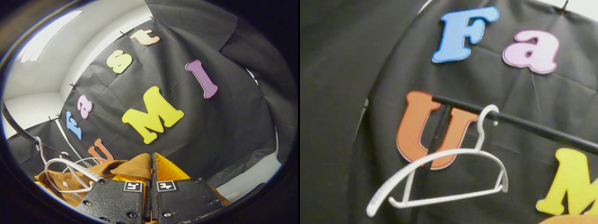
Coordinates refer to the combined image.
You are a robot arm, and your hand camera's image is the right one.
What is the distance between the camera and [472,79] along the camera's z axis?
0.87m

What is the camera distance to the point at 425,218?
775mm

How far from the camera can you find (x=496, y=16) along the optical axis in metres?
0.91

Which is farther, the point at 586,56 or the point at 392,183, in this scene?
the point at 586,56

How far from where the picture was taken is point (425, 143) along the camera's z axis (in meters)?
0.85

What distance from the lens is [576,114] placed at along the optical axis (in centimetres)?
72.0

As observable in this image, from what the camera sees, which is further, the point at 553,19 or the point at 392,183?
the point at 553,19

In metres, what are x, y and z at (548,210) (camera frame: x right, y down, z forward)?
(0.330, 0.397, 0.660)

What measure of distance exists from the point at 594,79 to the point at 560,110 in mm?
207

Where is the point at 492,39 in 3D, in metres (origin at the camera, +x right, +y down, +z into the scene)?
(0.147, -0.342, 0.892)

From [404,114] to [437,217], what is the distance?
1.489 feet

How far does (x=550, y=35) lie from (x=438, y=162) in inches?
28.12

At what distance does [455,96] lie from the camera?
34.27 inches

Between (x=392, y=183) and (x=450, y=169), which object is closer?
(x=392, y=183)

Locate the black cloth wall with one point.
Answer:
[319, 115]

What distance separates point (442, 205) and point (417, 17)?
2.970ft

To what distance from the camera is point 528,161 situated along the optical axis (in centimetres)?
72.0

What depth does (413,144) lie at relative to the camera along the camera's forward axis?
0.86 m
